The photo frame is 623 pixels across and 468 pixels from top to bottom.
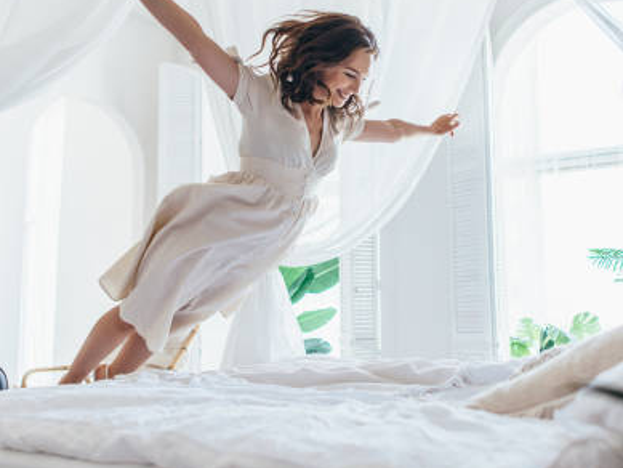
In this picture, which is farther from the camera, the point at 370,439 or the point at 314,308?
the point at 314,308

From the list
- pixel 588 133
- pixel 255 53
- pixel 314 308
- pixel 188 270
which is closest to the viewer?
pixel 188 270

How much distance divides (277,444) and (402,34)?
2.80 m

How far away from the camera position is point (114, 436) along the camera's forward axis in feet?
4.01

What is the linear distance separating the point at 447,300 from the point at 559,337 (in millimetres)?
1281

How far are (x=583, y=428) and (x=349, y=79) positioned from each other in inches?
76.9

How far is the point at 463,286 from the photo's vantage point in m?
4.15

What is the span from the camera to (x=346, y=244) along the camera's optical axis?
3570mm

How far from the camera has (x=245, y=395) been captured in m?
1.71

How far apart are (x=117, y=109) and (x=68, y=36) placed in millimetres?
3093

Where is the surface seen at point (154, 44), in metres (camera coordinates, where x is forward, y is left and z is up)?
(5.71, 1.13, 1.37)

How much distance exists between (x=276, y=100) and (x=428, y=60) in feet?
3.50

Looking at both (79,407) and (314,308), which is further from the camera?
(314,308)

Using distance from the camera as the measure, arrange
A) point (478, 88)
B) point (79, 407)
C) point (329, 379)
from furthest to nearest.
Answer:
point (478, 88) > point (329, 379) > point (79, 407)

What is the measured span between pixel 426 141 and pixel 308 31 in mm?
860

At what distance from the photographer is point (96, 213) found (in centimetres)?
617

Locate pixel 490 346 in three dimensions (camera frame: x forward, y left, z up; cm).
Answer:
(397, -91, -57)

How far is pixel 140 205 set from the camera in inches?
219

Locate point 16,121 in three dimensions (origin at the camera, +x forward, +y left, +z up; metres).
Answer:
(4.73, 1.73, 0.67)

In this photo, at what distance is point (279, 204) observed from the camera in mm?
2673

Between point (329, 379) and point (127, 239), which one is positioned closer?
point (329, 379)

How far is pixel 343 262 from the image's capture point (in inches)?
165

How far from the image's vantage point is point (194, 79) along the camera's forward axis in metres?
5.28
